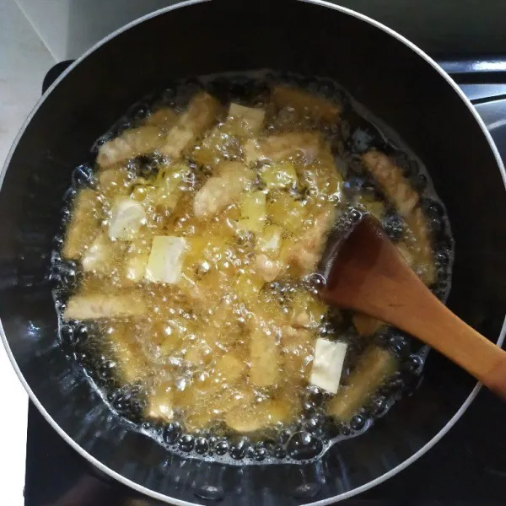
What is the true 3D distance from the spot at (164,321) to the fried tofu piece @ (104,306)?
~33 mm
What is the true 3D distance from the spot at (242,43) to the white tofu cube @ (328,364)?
~175 mm
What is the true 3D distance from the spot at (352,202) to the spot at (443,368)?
~103 mm
